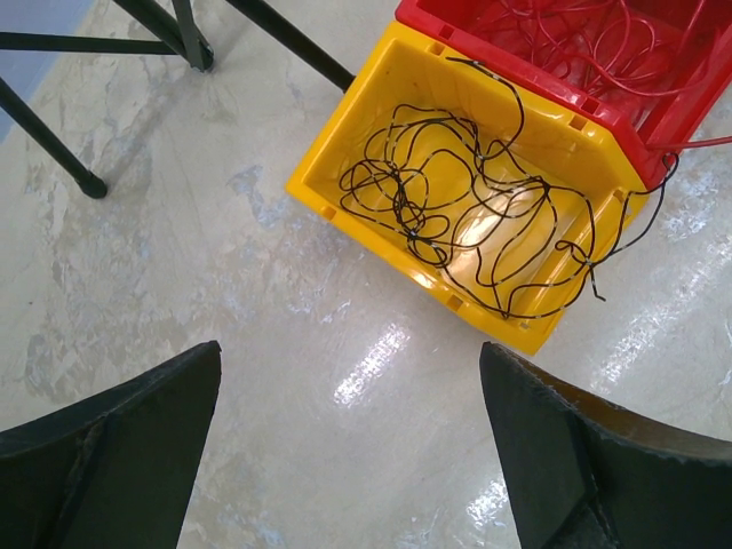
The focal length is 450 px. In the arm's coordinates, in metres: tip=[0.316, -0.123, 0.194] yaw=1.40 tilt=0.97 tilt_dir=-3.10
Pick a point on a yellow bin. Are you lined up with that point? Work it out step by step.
Yellow bin: pixel (563, 148)
Going straight down, the gripper lands at: (431, 335)
Gap right in the image ~ 0.085 m
Gap up in the image ~ 0.107 m
Image right, in the arm's axes = (cos(yaw), sin(yaw)) = (cos(1.40), sin(1.40)) = (0.170, 0.985)
Image up, in the arm's axes = (-sin(yaw), cos(yaw)) = (-0.985, 0.170)
Move = gap right * image right + gap up * image up = 0.085 * (0.170, 0.985) + 0.107 * (-0.985, 0.170) = (-0.091, 0.102) m
New position = tip + move = (0.316, -0.123) + (-0.091, 0.102) = (0.225, -0.021) m
Distance to move = sqrt((-0.091)**2 + 0.102**2) = 0.137 m
Lined up (within 0.02 m)? 0.137 >= 0.02, so no
